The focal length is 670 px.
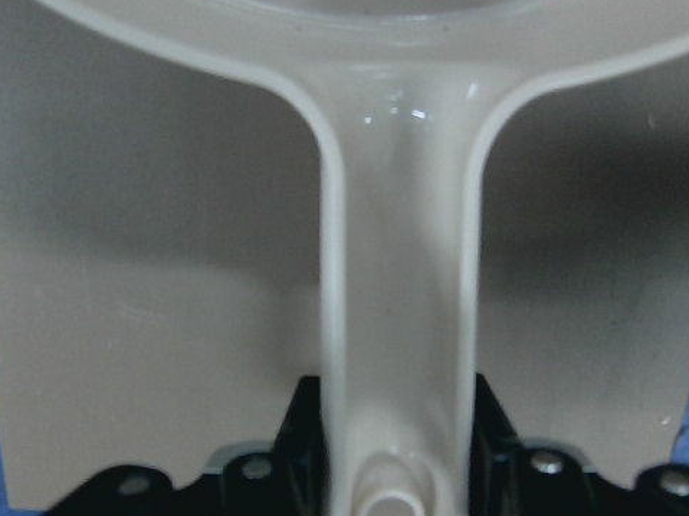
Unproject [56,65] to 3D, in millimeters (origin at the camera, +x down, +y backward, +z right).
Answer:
(-55, -189, -82)

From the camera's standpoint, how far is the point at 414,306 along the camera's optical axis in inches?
6.15

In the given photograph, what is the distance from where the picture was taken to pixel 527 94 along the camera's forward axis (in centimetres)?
14.1

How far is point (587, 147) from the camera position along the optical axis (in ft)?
0.643

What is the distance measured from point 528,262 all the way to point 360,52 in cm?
8.6

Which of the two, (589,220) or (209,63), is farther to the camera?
(589,220)

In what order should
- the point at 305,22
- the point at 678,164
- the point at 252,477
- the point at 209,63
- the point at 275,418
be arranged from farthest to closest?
the point at 275,418 > the point at 678,164 > the point at 305,22 > the point at 209,63 > the point at 252,477

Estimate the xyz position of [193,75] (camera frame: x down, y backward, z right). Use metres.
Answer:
(-0.052, -0.189, -0.043)

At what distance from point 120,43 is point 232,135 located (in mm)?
40

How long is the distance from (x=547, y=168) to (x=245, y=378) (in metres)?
0.114

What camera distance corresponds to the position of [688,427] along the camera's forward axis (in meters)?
0.221

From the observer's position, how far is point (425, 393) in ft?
0.505

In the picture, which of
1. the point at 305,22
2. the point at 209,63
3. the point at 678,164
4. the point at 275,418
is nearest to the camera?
the point at 209,63

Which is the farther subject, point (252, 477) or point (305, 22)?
point (305, 22)

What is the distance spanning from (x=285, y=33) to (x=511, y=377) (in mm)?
126

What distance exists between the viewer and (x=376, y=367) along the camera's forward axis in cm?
15.6

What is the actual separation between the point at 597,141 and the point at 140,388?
0.161 m

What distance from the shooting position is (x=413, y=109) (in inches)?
5.99

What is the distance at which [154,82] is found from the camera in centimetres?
19.0

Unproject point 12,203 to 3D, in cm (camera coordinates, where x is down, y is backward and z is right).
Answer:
(-1.6, -19.9, -10.0)

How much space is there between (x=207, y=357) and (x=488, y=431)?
111 mm

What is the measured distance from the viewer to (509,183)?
0.651ft

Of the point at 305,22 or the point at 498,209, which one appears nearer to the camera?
the point at 305,22
